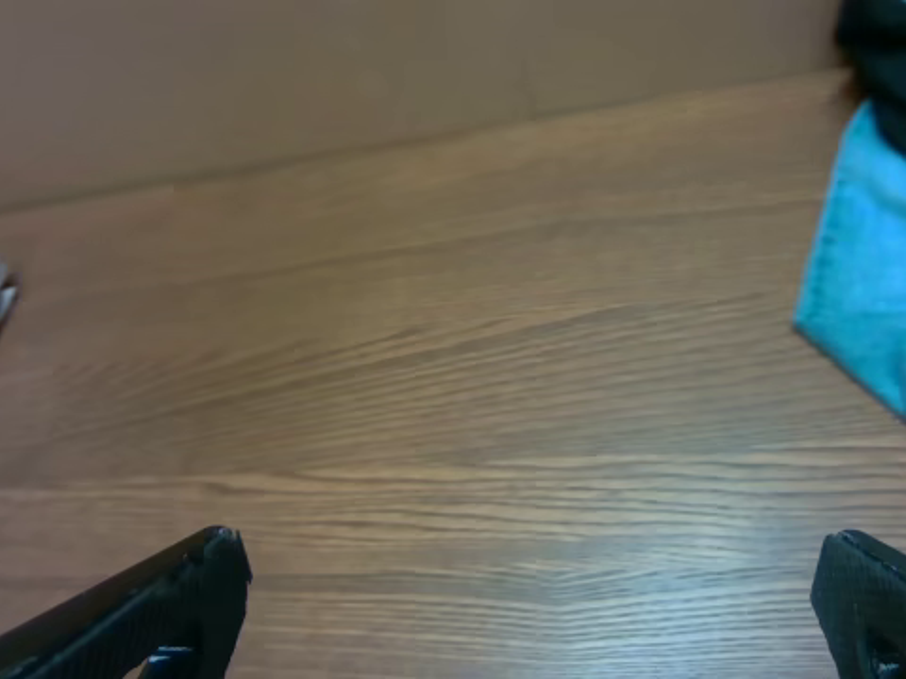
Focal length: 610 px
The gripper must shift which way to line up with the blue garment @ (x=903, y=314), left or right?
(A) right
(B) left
A
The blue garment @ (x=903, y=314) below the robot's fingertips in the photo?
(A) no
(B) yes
A
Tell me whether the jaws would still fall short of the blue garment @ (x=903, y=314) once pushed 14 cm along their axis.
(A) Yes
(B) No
A
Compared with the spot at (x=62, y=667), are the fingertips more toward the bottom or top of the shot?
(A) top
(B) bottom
A
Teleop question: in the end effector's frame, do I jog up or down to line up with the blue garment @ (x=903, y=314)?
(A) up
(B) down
B
